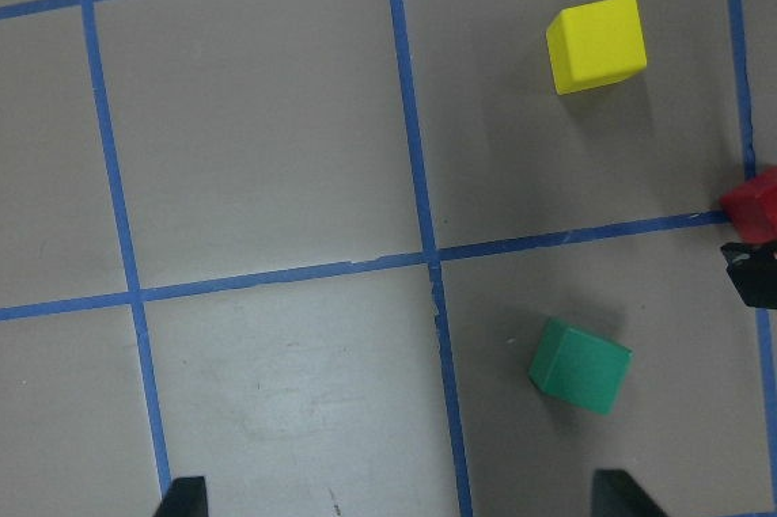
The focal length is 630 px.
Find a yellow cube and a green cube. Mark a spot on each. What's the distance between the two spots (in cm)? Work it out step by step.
Yellow cube: pixel (594, 38), depth ≈ 42.1 cm
Green cube: pixel (579, 368), depth ≈ 44.3 cm
Offset in the image plane ≈ 22.5 cm
Depth offset = 44.3 − 42.1 = 2.2 cm
Distance = √(offset in the image plane² + depth offset²) = √(22.5² + 2.2²) = 22.6 cm
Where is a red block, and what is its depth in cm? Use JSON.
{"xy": [751, 204], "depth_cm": 43.0}
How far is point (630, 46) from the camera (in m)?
0.419
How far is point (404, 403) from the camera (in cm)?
49.8
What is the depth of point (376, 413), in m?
0.500
